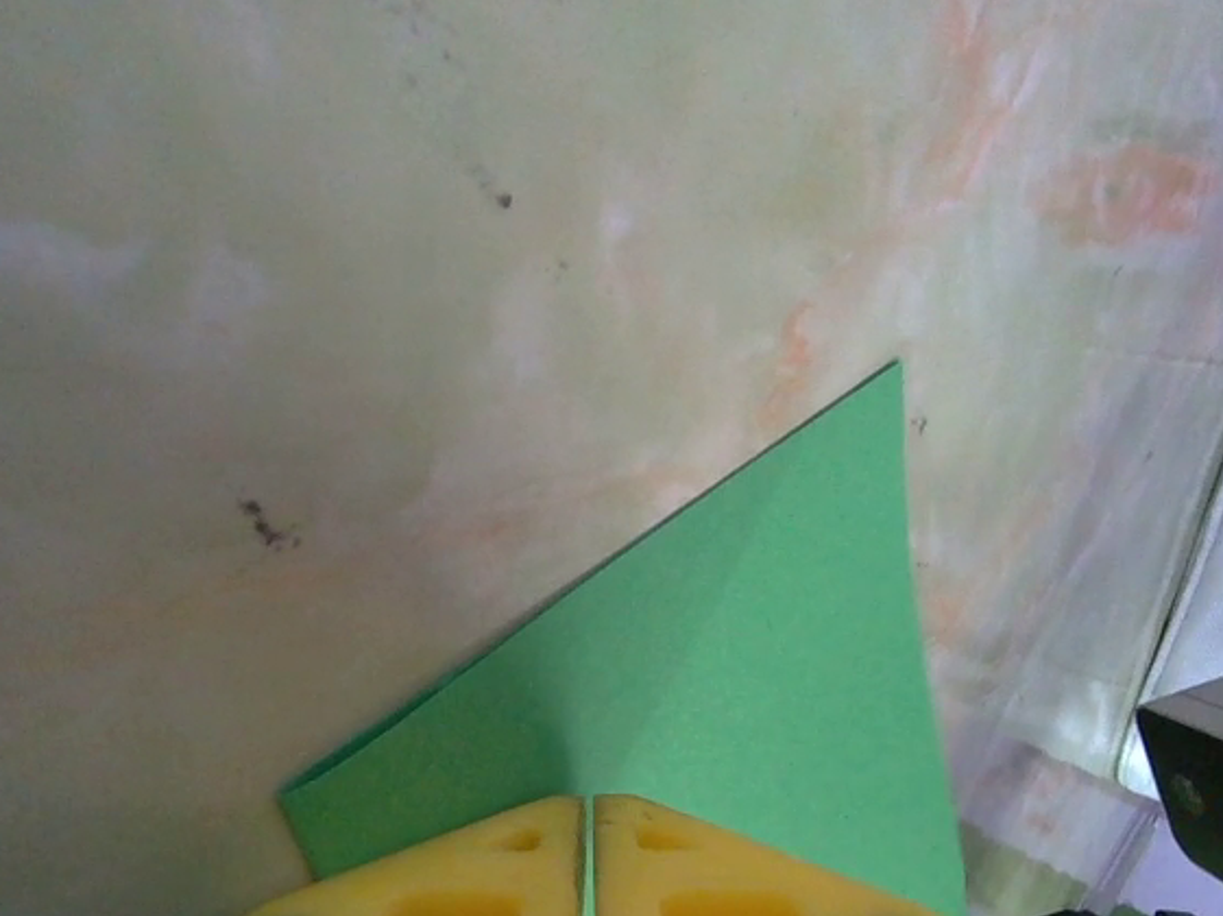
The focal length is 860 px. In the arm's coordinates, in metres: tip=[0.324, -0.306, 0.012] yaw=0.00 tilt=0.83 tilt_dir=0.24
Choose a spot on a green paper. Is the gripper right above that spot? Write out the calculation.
Green paper: pixel (731, 672)
Going straight down, the gripper lands at: (587, 782)
Gap right in the image: about 0.025 m
Gap up in the image: about 0.004 m
Image right, in the arm's axes = (cos(yaw), sin(yaw)) = (cos(0.00), sin(0.00)) = (1.000, 0.000)
Image up, in the arm's axes = (-sin(yaw), cos(yaw)) = (0.000, 1.000)
Move = gap right * image right + gap up * image up = 0.025 * (1.000, 0.000) + 0.004 * (0.000, 1.000) = (0.025, 0.004) m
Goal = tip + move = (0.324, -0.306) + (0.025, 0.004) = (0.349, -0.302) m
Length of the move = sqrt(0.025^2 + 0.004^2) = 0.025 m
Lined up (within 0.02 m)? 0.025 >= 0.02, so no
